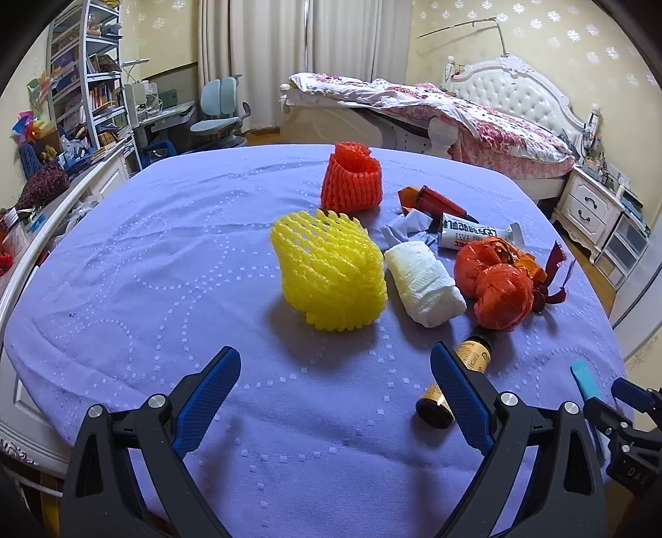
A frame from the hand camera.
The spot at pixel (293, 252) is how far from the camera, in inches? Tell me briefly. The camera is separated from the spot at pixel (293, 252) by 5.4 inches.
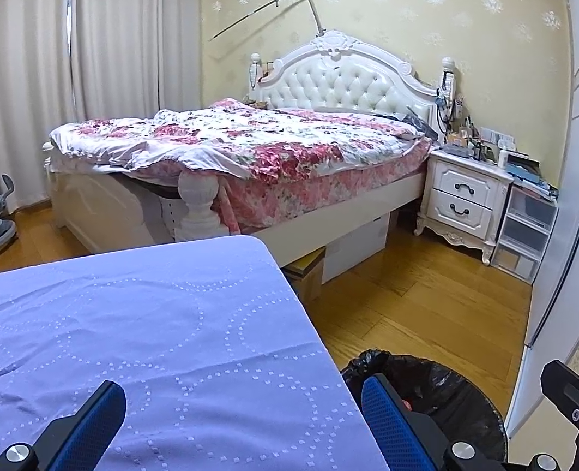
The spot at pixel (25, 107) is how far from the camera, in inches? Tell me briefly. The camera is separated from the spot at pixel (25, 107) by 76.5 inches.
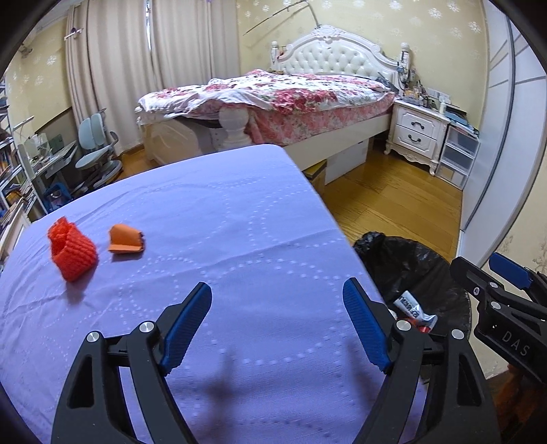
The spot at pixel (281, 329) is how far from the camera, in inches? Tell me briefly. The camera is separated from the spot at pixel (281, 329) by 5.3 inches.
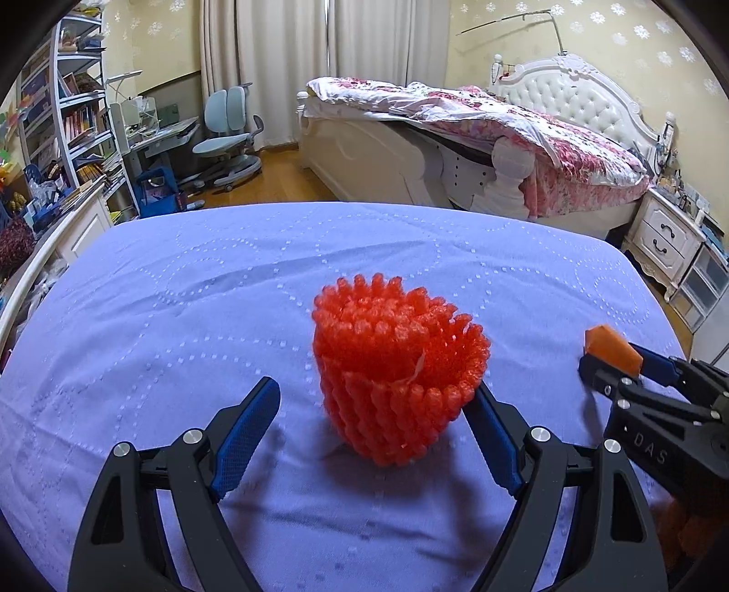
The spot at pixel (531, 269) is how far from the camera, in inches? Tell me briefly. The camera is separated from the spot at pixel (531, 269) by 8.2 inches.
